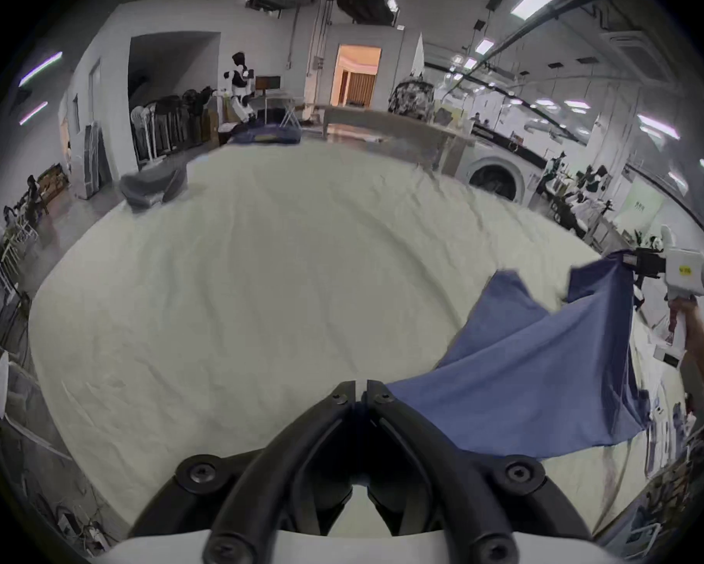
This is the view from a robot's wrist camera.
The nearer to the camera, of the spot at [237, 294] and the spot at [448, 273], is the spot at [237, 294].
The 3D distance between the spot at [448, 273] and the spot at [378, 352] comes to 19.3 centimeters.
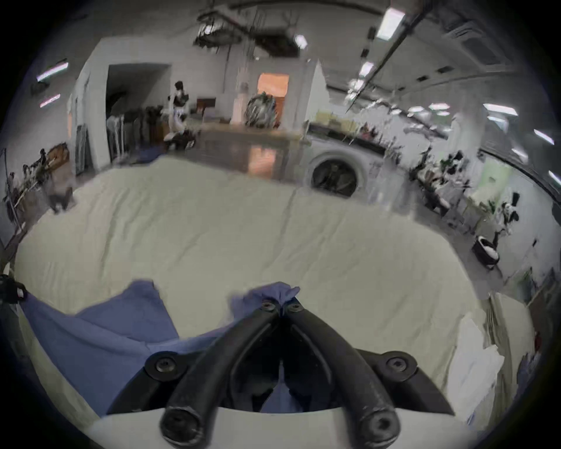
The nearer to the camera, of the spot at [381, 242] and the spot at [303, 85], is the spot at [381, 242].
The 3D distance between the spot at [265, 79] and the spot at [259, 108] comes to 592.4 centimeters.
